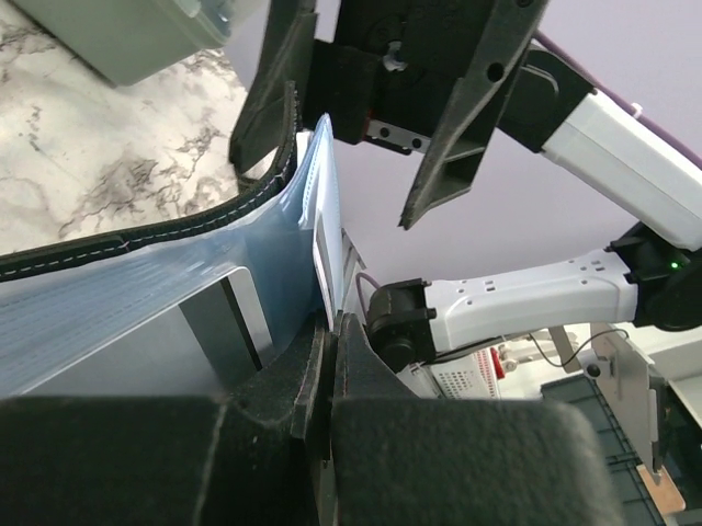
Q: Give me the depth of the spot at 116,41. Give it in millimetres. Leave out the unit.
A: 328
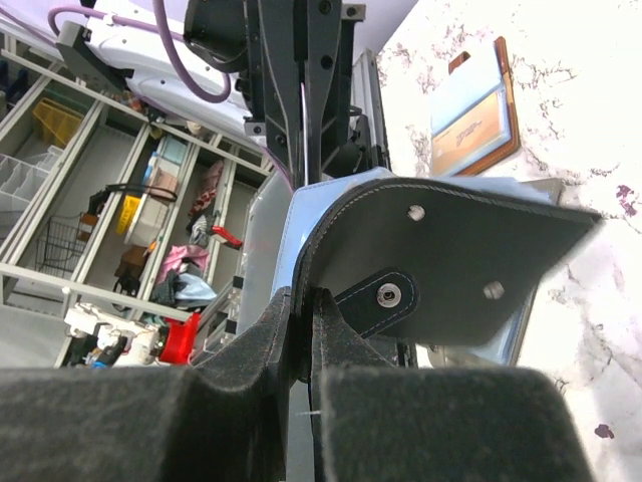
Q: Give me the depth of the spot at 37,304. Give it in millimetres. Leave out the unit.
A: 2205
